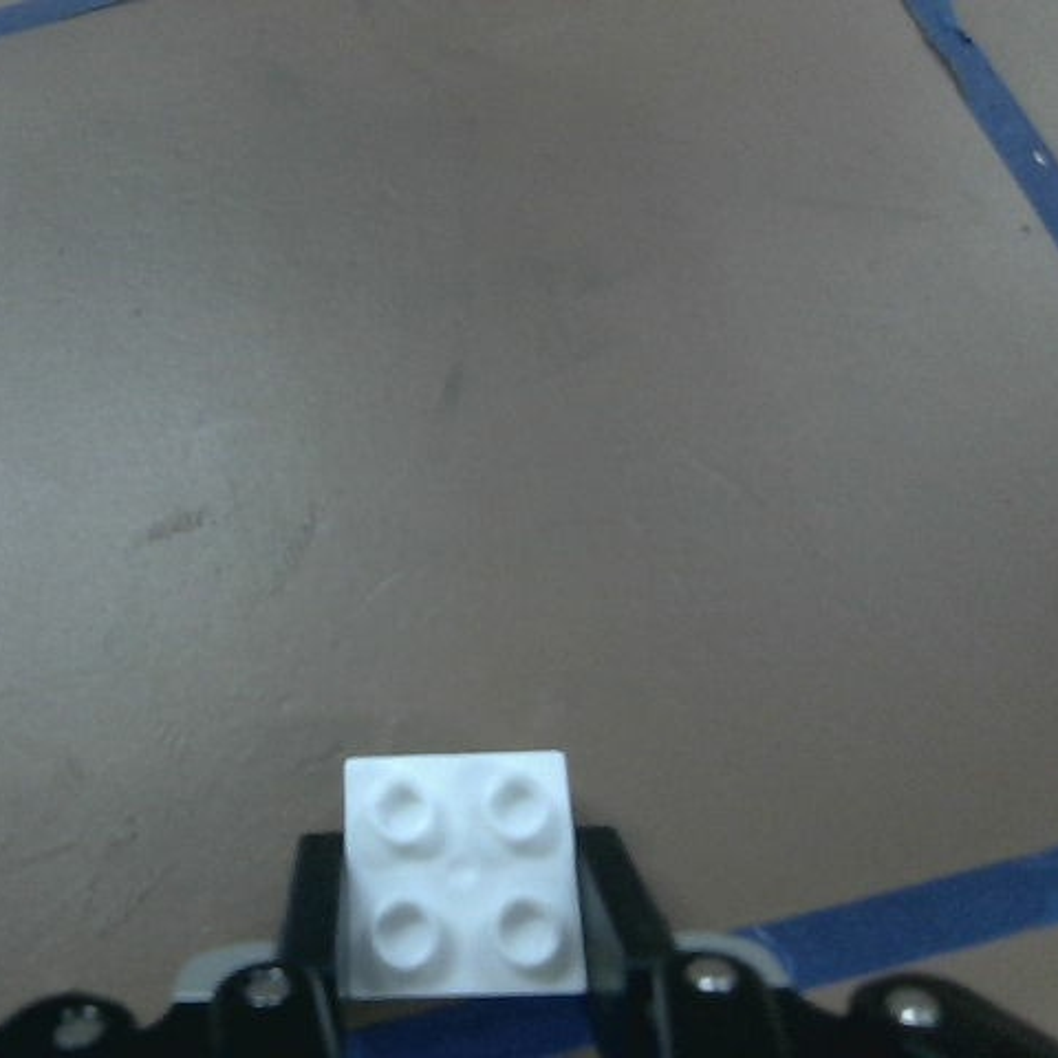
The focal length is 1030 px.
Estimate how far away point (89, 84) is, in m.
0.24
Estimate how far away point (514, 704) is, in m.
0.17
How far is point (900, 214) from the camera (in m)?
0.21
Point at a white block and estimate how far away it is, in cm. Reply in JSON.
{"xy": [459, 843], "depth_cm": 14.7}
